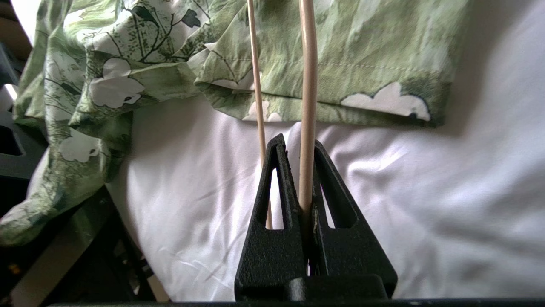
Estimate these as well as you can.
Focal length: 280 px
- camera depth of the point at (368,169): 6.4 inches.
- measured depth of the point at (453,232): 5.5 inches.
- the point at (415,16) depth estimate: 5.5 inches.
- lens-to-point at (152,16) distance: 9.4 inches.
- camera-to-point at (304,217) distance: 3.6 inches.
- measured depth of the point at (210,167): 9.3 inches.
